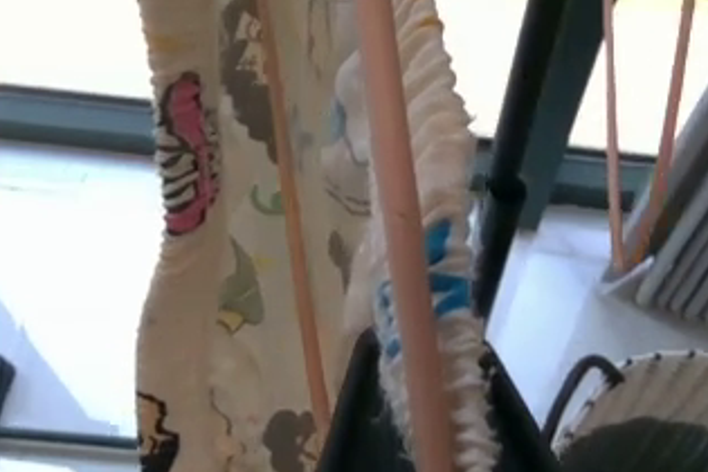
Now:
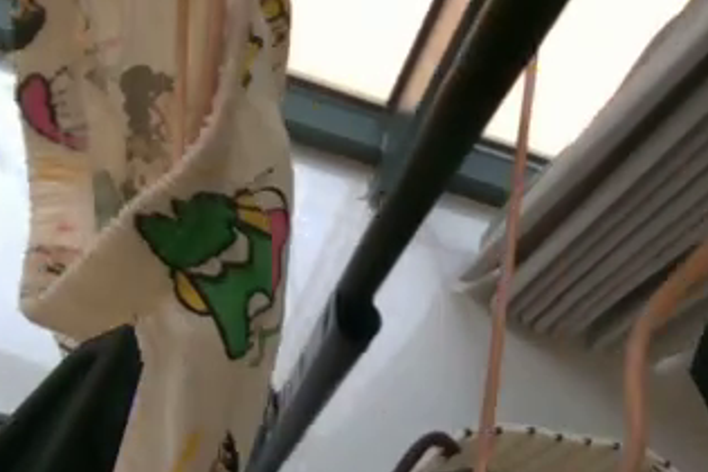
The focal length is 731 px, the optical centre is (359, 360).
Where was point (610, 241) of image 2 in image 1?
out of view
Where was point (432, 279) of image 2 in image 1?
[577, 288]
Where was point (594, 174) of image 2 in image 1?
out of view
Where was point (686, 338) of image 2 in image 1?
out of view
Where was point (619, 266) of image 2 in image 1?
out of view
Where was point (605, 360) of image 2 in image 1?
out of view
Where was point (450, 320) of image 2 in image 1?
[596, 316]
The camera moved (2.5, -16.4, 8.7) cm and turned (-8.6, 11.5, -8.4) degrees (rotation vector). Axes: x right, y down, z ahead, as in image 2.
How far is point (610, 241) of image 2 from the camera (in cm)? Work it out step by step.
Same point in image 1: out of view, so can't triangulate
Depth by eye: about 109.3 cm
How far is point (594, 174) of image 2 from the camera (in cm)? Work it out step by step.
Same point in image 1: out of view, so can't triangulate
Depth by eye: about 101.7 cm
